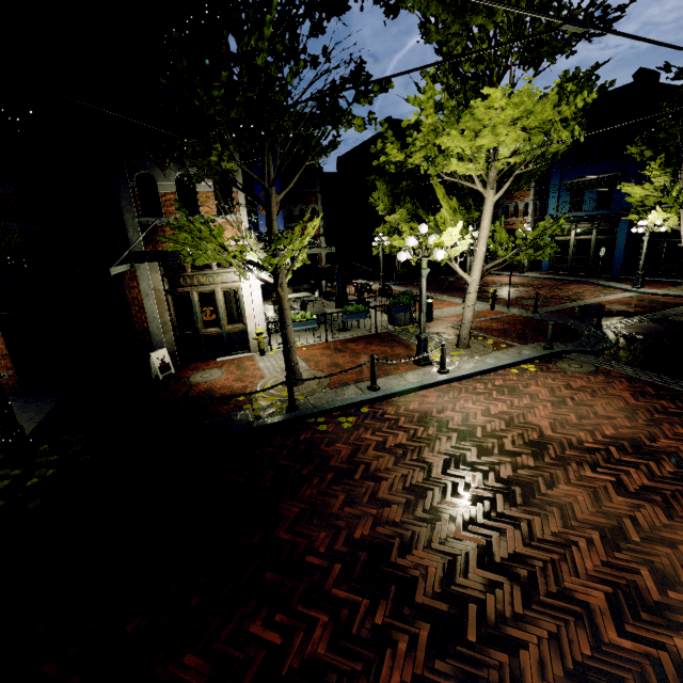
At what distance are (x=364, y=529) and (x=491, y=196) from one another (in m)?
8.32

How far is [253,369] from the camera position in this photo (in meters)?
9.97

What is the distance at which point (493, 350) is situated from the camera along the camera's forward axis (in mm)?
10188

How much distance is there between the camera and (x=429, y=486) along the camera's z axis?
5.12 meters

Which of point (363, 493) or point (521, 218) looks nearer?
point (363, 493)

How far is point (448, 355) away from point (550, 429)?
155 inches

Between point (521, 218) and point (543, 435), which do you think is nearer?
point (543, 435)

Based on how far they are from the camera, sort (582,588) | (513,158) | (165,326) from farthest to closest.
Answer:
(165,326) > (513,158) > (582,588)

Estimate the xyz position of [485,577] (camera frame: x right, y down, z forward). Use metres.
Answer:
(1.56, 2.57, 3.72)

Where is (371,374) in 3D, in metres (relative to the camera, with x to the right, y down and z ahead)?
(0.71, 0.76, 7.98)

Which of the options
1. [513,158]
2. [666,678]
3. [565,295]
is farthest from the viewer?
[565,295]

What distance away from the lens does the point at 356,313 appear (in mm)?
12039

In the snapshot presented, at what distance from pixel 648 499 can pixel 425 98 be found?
7.56 meters

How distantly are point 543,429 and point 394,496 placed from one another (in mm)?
3364

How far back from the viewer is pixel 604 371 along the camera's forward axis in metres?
8.62

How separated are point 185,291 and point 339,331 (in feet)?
18.6

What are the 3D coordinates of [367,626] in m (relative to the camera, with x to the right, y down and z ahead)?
(0.25, 2.78, 3.32)

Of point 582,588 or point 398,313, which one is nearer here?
point 582,588

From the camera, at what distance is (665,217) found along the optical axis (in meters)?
16.7

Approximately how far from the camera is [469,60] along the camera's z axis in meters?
6.97

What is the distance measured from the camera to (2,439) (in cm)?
593

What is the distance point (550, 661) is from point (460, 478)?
2359mm

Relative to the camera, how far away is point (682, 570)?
3.66 m
